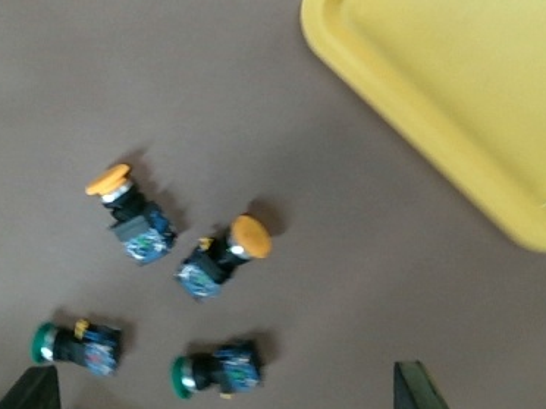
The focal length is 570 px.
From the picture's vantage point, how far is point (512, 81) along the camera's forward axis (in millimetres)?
390

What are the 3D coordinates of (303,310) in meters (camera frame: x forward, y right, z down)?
(0.496, 0.026, 0.090)

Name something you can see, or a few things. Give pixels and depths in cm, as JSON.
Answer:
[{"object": "yellow buttons", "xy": [126, 208], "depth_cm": 45.5}]

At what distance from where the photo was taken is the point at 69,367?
0.567 metres

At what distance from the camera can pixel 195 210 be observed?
476mm

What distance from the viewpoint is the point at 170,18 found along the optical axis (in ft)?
1.356

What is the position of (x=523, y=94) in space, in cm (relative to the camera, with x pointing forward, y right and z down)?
(39.2, 17.4, -7.7)

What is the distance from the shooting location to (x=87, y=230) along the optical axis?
1.648 ft

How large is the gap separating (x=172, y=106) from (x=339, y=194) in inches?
5.84

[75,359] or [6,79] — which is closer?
[6,79]

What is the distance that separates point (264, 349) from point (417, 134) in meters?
0.245

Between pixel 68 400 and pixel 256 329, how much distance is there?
8.88 inches

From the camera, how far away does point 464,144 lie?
1.328 ft

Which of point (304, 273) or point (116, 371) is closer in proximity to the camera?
point (304, 273)

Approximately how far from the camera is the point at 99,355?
0.523 metres

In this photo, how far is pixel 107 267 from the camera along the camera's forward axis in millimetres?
514

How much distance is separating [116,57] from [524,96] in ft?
0.991

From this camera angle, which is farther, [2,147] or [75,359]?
[75,359]
